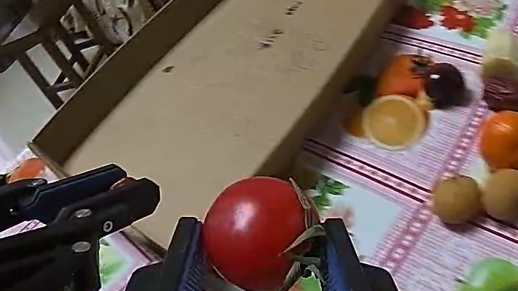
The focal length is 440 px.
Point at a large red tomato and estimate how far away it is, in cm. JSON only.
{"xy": [257, 233], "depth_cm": 10.7}
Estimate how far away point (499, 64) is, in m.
0.254
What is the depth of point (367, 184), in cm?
25.8
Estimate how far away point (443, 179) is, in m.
0.220
